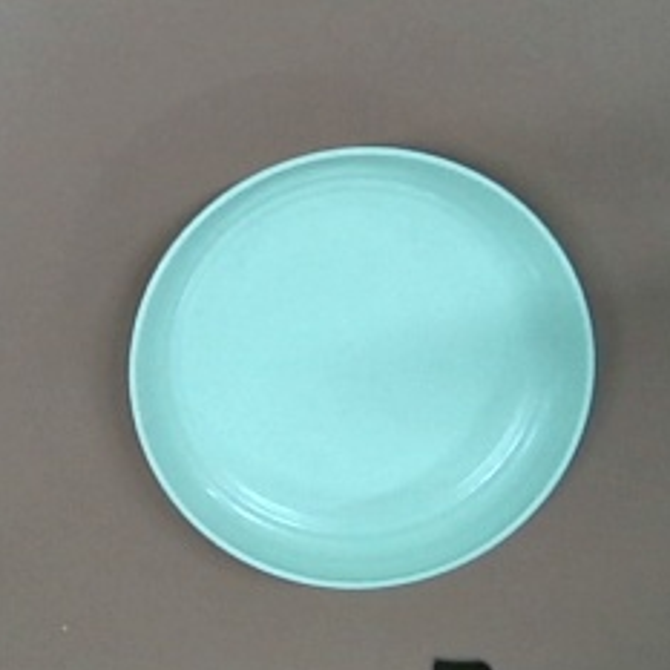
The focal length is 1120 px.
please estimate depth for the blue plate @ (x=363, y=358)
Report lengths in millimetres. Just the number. 498
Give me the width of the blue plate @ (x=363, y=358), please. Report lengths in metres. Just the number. 0.198
